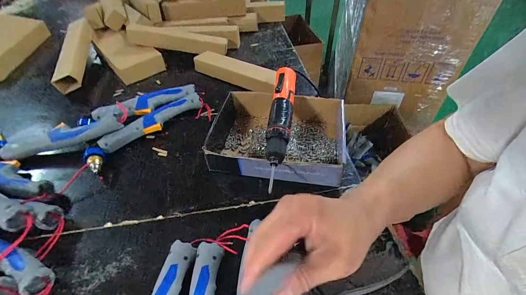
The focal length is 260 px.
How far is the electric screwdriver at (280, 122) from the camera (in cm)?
45.3
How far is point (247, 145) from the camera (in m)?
0.482
